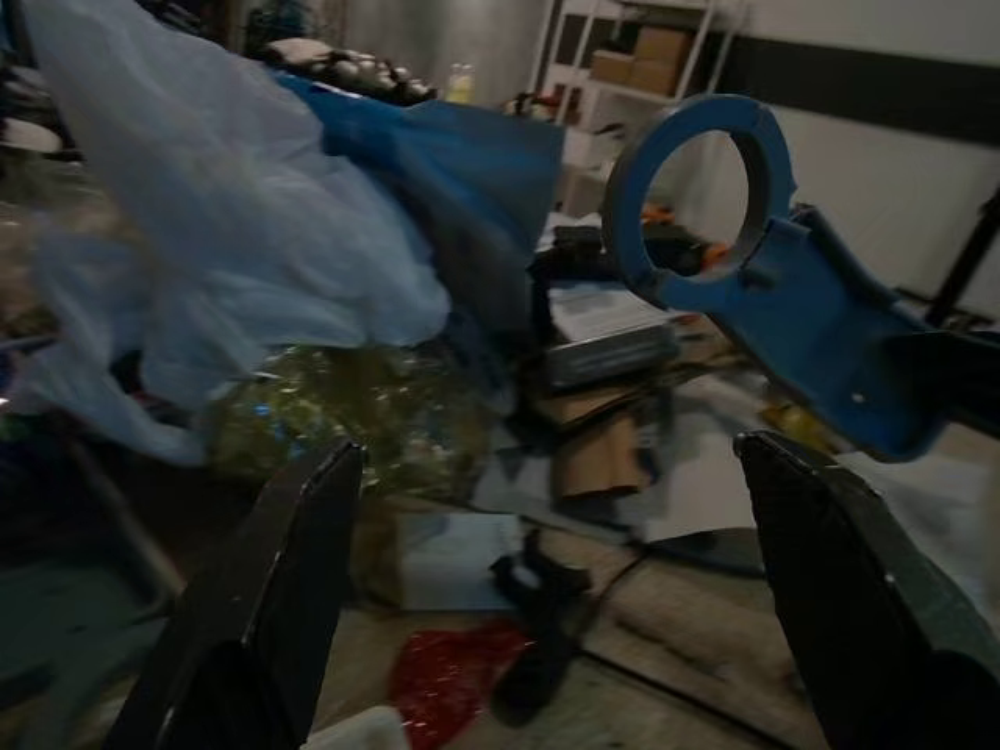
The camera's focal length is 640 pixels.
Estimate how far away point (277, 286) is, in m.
0.232
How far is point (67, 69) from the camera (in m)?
0.214
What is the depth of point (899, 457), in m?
0.281
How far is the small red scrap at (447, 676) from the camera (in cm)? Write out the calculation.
Actual span ≈ 3.4 cm
Opposite edges: (404, 645), (484, 702)
Span in pixels = √((484 − 404)² + (702 − 645)²) = 98 px
Distance from the camera = focal length × actual span / span in pixels = 640 × 3.4 / 98 = 22.2 cm
